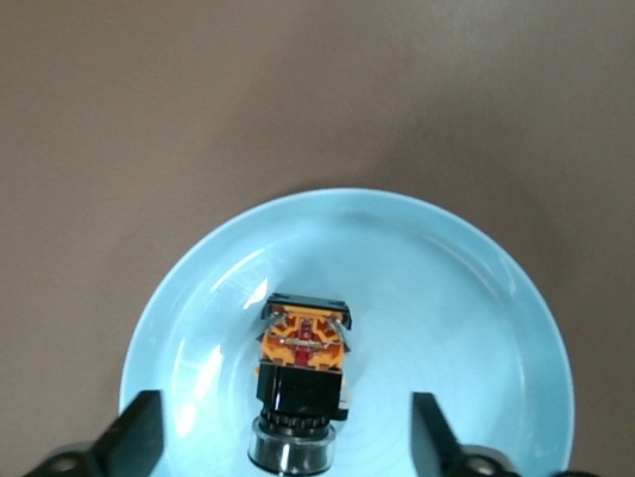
distance from camera to point 57,98? (in mm) Roughly is fine. Spell it out. -> Two hundred one millimetres.
Camera distance of point 565,54? (in mm) Roughly is fine. Spell it out. -> Two hundred millimetres.
I want to know how far point 415,125 is from point 565,54. (in mm) Roughly is fine. Spell it out. -> Seventy-two millimetres.
Report the point-to-point distance between point 57,98 and point 17,77. (in mm) Roughly is fine. Spell it out. -> Twenty millimetres.
Work out how far point 207,77 is from the camera's viewpoint. (in mm) Roughly is fine. Spell it out. -> Two hundred one millimetres.
Please report the distance between the lens and point 262,340. (in mm) Roughly is fine. Spell it out. -> One hundred ninety-two millimetres.
Camera distance of point 17,77? (in mm) Roughly is fine. Spell it out. -> Two hundred one millimetres.
